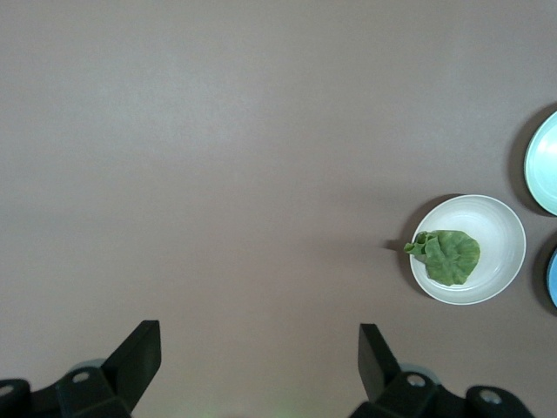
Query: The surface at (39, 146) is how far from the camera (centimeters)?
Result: About 57.6 centimeters
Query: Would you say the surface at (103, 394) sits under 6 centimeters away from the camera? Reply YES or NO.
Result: NO
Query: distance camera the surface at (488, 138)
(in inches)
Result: About 22.1 inches
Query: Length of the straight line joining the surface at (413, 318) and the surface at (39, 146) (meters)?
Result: About 0.735 meters
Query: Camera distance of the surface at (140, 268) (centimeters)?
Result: About 61.7 centimeters
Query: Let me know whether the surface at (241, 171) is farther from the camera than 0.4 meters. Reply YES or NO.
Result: YES
